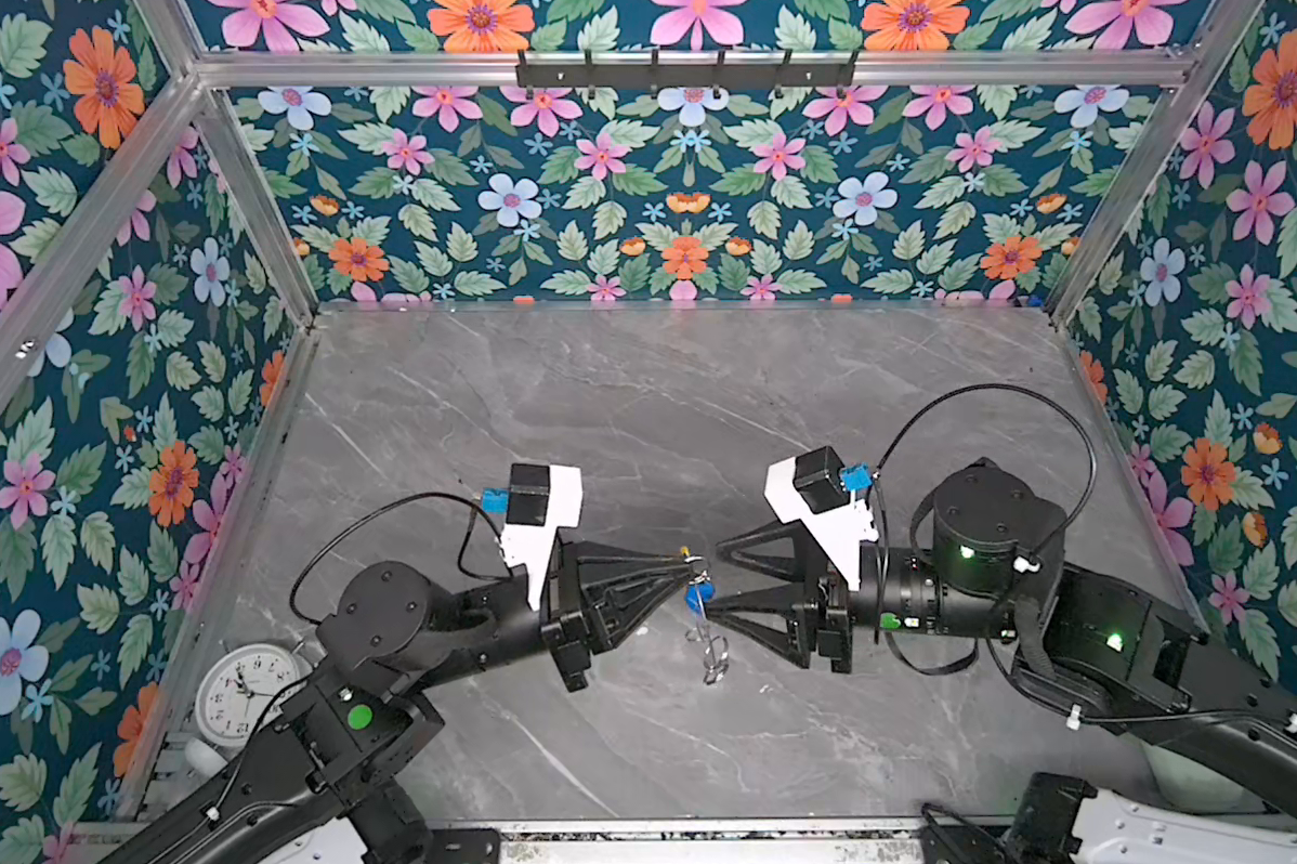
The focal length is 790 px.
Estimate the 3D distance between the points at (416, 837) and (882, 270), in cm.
96.9
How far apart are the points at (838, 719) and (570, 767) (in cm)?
28.9
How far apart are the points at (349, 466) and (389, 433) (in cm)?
6.8
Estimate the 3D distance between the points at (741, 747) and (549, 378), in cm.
55.2
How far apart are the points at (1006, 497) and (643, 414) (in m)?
0.68
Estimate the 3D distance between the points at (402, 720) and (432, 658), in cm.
5.8
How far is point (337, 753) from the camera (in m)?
0.50
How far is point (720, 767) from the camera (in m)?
0.82
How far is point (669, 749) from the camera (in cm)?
83.4
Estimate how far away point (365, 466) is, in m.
1.05
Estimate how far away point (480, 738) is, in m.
0.84
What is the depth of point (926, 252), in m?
1.20
